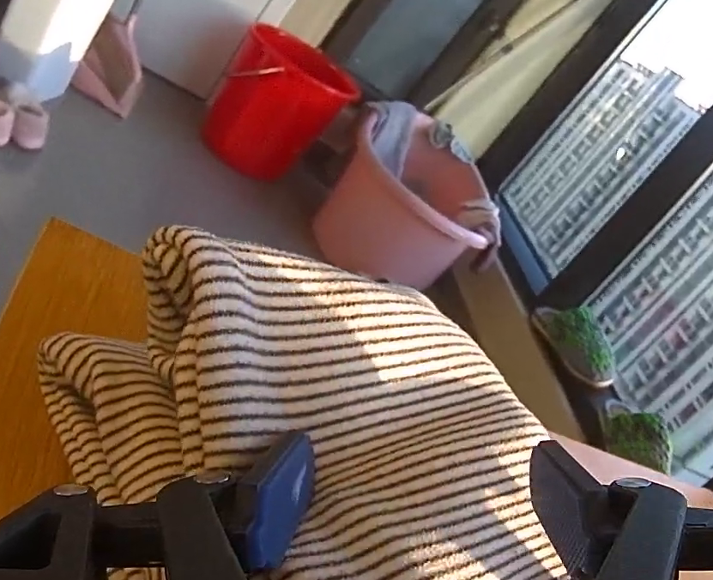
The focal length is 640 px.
1. Is the spot at pixel x=679, y=309 in front of the spot at pixel x=622, y=80, as seen from the camera? Reply YES or NO.
YES
2. What is the depth value of the spot at pixel x=627, y=57?
approx. 1.84m
3. What is the distance between the camera and the spot at pixel x=80, y=9?
approx. 1.18m
4. Relative to the spot at pixel x=619, y=232, how far back does the spot at pixel x=519, y=236 sit?
approx. 0.42m
5. Depth estimate for the spot at pixel x=533, y=10, please.
approx. 1.85m
